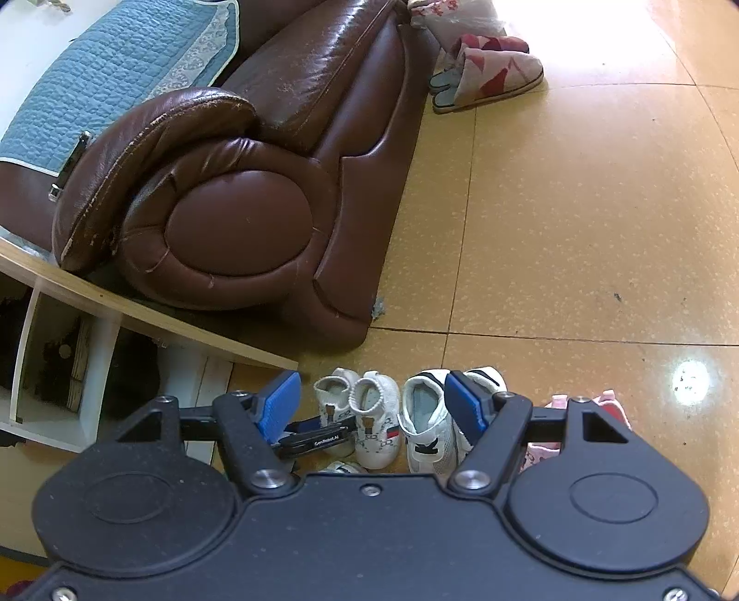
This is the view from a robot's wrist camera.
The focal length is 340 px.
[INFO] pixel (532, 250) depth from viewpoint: 44.1 cm.
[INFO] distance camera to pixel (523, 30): 60.5 cm.
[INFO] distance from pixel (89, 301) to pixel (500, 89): 73.5 cm.
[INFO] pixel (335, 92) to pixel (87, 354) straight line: 76.3 cm.
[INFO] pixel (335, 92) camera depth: 44.0 cm.
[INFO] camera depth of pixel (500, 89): 54.0 cm.
